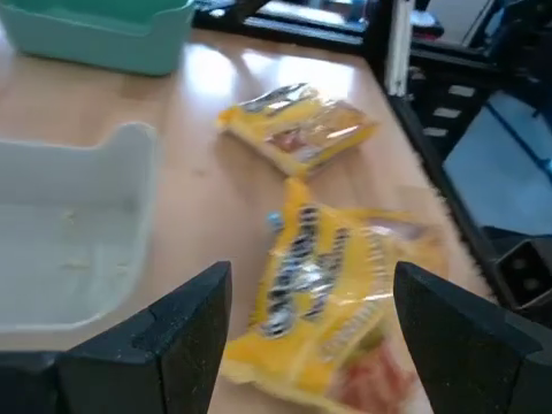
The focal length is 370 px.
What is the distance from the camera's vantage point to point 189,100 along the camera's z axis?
40.8 cm

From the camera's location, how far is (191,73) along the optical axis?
1.473 feet

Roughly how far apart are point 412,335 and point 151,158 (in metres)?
0.185

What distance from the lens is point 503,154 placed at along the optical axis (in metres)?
2.255

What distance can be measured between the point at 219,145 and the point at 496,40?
539 millimetres

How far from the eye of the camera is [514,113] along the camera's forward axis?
2.709m

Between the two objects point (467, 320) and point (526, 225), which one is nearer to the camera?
point (467, 320)

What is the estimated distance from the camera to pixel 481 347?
0.066m

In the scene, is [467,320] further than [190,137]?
No

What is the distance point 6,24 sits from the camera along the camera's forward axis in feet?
1.208

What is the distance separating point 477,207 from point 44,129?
6.235ft

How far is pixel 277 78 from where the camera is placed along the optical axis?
0.488 meters

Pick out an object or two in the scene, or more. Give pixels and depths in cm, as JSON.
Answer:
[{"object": "yellow packet", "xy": [326, 292], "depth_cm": 19.8}]

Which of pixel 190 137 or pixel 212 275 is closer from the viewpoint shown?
pixel 212 275

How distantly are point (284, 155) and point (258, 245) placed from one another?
93mm

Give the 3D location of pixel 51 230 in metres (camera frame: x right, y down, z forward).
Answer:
(-0.158, 0.017, 0.260)

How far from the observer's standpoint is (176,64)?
16.80 inches

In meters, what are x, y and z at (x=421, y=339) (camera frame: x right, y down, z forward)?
(0.035, 0.032, 0.088)
